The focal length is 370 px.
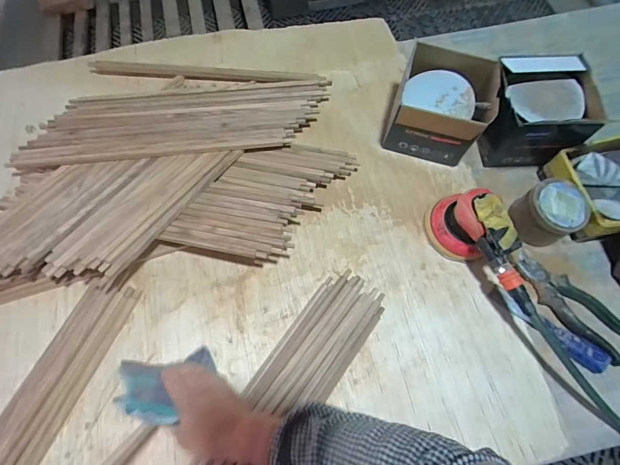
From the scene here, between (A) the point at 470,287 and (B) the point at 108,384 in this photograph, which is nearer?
(B) the point at 108,384

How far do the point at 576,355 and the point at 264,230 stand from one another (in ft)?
1.481

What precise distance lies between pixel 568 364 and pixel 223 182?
0.527 meters

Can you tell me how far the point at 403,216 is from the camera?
583mm

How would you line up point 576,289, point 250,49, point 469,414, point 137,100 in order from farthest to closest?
point 250,49 → point 137,100 → point 576,289 → point 469,414

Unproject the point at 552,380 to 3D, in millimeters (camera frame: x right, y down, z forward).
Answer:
(321, 196, 486)

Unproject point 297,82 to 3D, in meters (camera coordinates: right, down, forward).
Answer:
(-0.023, -0.267, 0.654)

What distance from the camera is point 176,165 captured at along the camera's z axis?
1.862ft

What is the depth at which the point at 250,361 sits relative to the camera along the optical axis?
1.640 feet

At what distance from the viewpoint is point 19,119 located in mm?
631

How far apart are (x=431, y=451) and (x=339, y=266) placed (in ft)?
0.944

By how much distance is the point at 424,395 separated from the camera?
0.483 m

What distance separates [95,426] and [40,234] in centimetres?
26.8

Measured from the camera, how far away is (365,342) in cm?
50.8

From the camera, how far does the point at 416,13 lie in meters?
1.694

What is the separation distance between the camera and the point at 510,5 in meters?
1.702

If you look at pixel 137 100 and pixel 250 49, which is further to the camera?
pixel 250 49

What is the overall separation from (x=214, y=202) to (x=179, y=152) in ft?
0.362

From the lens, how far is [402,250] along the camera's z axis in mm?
563

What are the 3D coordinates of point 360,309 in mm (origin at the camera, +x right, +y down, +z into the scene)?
(71, 107, 513)

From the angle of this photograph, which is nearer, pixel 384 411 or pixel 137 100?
pixel 384 411

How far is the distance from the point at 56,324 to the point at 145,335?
0.126m

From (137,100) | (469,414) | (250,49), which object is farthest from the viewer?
(250,49)
